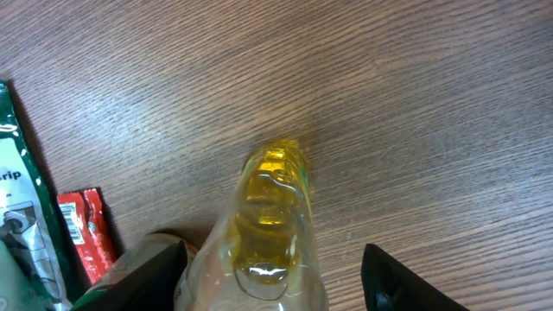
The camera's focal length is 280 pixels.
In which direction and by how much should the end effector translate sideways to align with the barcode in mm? left 156
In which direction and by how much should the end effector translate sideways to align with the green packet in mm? left 184
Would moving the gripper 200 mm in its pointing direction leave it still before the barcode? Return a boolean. False
